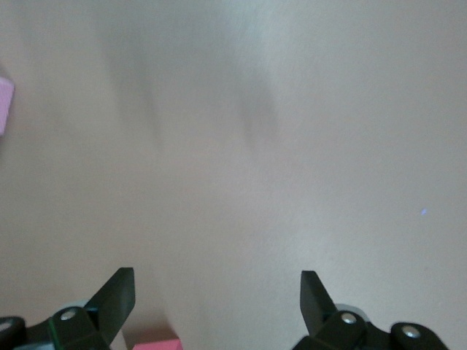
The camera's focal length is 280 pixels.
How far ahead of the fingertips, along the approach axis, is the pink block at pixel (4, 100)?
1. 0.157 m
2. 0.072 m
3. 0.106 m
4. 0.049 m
1

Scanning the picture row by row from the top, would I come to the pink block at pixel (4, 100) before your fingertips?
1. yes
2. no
1

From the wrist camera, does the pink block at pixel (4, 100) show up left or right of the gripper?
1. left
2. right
1

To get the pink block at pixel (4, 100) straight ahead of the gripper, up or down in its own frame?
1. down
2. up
2

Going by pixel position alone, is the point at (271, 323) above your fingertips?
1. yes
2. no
2

